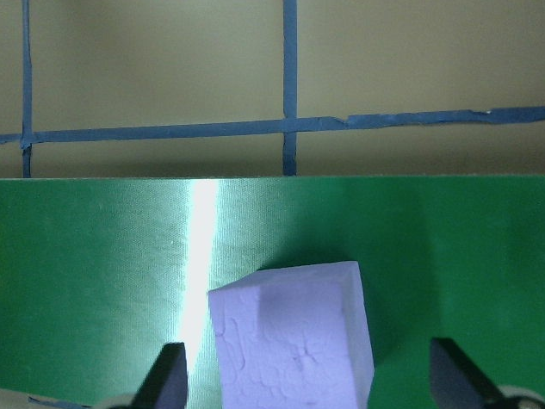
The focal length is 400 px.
Between the spot at (452, 108) and the spot at (151, 68), which is at greater depth?

The spot at (151, 68)

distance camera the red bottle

Red bottle not found

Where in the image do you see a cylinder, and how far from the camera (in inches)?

Cylinder not visible

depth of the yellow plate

Not found

Point to the purple block.

(295, 338)

